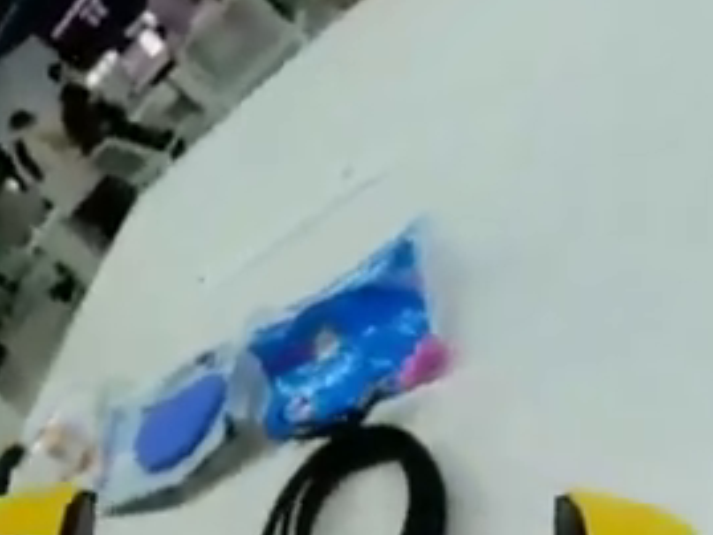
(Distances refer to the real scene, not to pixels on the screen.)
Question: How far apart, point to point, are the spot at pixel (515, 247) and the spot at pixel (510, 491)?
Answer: 12.9 centimeters

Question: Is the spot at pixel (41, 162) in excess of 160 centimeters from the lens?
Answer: yes

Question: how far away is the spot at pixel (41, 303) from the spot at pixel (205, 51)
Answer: 338.2 centimeters

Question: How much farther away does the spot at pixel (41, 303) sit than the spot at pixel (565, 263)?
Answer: 431.7 centimeters

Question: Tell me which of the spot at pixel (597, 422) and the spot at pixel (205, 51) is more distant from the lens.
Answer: the spot at pixel (205, 51)

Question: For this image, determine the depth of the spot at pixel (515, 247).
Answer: 28.3 centimeters

